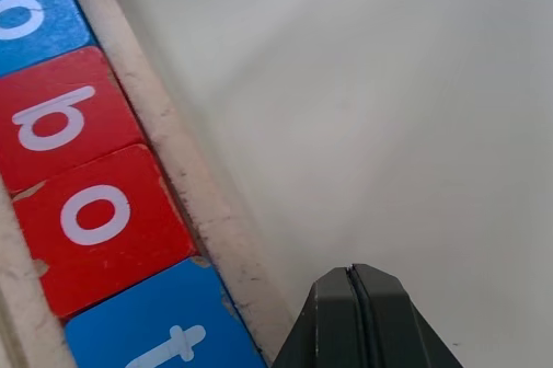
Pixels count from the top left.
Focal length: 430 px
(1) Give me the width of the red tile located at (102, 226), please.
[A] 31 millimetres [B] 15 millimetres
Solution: [A] 31 millimetres
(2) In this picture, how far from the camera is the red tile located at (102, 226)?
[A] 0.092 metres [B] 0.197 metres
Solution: [A] 0.092 metres
